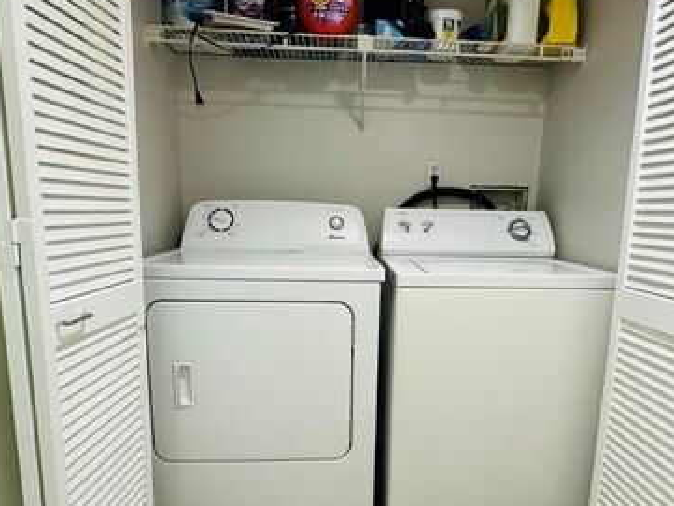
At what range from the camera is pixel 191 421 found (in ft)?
5.50

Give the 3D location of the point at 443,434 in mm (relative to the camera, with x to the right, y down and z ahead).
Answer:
(377, 639, 1682)

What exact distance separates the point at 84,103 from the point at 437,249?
1.48 metres

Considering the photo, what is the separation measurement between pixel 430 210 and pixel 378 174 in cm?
34

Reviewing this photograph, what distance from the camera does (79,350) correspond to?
1191 millimetres

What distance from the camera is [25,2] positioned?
3.41ft

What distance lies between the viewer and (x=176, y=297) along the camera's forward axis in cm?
163

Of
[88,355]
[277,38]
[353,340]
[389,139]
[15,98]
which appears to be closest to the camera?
[15,98]

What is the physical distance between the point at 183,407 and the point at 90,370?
0.50 metres

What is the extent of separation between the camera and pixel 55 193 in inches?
43.9

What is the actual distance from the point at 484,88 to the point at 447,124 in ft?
0.79

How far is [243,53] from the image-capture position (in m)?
2.30

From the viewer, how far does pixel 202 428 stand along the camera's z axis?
1679mm

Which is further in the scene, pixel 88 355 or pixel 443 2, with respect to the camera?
pixel 443 2

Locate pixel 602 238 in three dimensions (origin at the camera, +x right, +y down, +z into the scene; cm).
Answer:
(104, -5, 191)

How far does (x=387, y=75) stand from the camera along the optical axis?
8.03 ft

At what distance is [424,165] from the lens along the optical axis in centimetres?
250

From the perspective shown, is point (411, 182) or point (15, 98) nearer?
point (15, 98)

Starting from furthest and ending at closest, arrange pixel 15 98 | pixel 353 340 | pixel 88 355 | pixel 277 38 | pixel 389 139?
pixel 389 139 > pixel 277 38 > pixel 353 340 > pixel 88 355 > pixel 15 98

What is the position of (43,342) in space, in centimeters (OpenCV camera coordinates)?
(-60, 19, 106)

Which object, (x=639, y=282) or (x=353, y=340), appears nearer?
(x=639, y=282)

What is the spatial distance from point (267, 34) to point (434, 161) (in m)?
0.96
